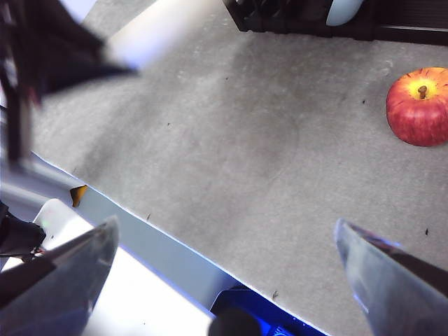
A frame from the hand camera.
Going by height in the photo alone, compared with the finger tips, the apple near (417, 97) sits higher.
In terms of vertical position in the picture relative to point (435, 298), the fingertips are further up.
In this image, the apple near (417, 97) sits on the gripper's right.
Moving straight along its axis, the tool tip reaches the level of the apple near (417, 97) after 18.3 centimetres.
